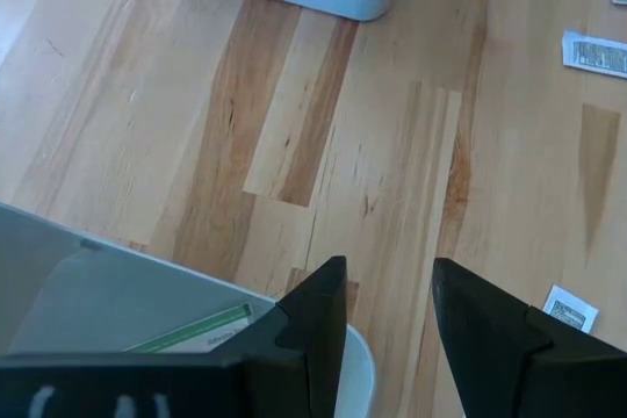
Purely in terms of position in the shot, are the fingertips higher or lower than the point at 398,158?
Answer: lower
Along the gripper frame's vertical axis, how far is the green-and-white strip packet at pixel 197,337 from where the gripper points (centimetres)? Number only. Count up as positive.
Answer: -8.7
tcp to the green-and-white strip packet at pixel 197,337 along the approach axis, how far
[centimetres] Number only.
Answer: 8.4
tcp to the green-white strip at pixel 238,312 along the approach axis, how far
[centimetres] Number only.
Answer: 9.1
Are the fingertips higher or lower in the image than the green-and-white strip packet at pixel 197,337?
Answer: higher
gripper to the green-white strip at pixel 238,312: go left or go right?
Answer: left
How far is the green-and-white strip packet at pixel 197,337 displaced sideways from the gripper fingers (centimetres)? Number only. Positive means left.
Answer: 10.6
